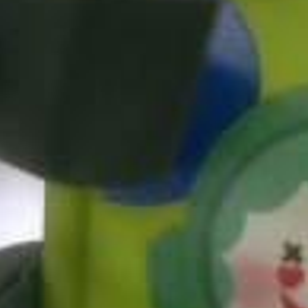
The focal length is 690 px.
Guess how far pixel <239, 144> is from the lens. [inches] 3.0 in
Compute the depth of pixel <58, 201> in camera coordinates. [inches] 3.2 in
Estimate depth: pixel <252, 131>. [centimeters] 7.5 cm
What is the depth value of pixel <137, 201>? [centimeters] 7.9 cm
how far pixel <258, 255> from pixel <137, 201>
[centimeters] 1.5 cm
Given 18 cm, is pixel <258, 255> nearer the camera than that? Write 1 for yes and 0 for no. 1
